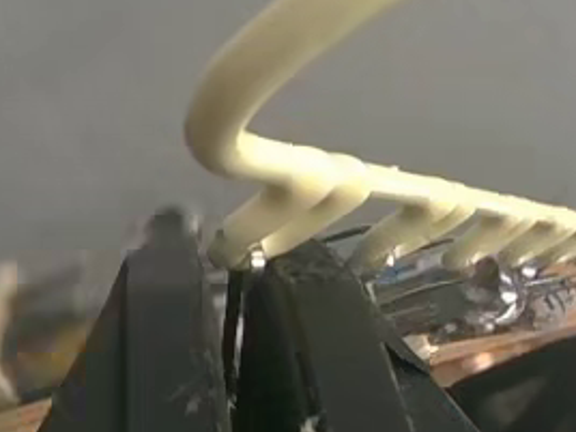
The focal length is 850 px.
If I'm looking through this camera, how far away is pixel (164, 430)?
Approx. 64 millimetres
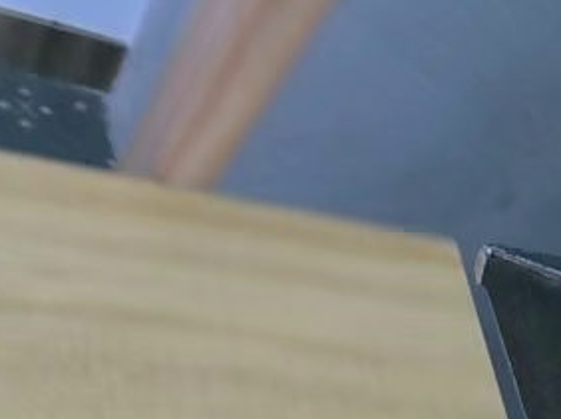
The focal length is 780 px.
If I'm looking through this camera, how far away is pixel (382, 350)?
Approx. 229 millimetres
